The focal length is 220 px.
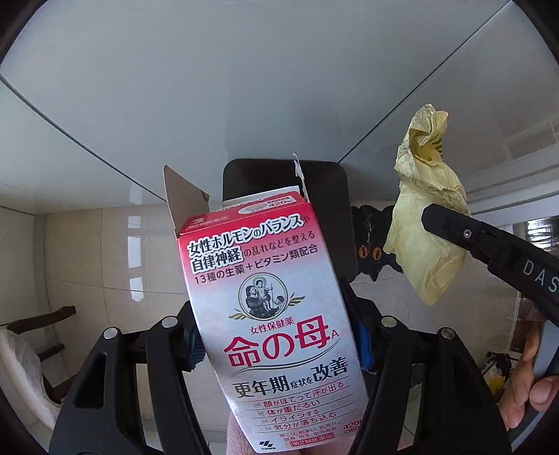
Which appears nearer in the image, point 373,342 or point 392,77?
point 373,342

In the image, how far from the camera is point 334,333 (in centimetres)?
7.2

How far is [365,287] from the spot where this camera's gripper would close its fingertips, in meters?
0.67

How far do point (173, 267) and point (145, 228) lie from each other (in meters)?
0.16

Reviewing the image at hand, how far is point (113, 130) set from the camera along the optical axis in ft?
0.57

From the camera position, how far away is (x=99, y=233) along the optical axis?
57.7cm

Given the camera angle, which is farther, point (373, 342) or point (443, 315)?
point (443, 315)

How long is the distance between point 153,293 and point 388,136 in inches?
29.51

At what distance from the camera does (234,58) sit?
119 mm

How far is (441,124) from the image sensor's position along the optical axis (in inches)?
3.39

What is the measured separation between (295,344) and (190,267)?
0.163 feet

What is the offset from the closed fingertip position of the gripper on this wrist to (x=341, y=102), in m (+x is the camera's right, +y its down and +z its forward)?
(0.060, -0.154, 0.048)

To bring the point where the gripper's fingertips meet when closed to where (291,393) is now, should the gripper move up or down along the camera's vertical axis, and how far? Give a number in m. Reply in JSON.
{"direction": "down", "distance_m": 0.031}

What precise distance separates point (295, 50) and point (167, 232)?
64.4cm

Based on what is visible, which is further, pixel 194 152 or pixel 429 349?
pixel 194 152

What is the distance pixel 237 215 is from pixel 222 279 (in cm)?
2.6

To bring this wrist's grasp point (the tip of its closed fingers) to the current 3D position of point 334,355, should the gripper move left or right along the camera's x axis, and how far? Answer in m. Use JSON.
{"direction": "right", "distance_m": 0.021}

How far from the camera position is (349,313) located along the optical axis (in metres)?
0.08

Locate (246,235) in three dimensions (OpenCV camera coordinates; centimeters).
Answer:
(-1.3, 0.4, 8.0)

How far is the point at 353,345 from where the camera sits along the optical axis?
0.234 ft

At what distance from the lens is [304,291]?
0.248 feet

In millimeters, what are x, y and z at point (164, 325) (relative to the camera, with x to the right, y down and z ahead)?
(-46, 40, 70)

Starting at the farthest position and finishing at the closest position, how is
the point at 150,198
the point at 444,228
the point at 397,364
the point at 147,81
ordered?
the point at 150,198, the point at 147,81, the point at 444,228, the point at 397,364

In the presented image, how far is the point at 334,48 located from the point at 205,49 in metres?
0.09

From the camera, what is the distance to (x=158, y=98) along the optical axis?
0.484 ft

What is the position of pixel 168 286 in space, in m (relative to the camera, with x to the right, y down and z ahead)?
(-0.359, 0.197, 0.607)

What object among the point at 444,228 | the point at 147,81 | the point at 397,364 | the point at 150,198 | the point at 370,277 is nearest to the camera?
the point at 397,364
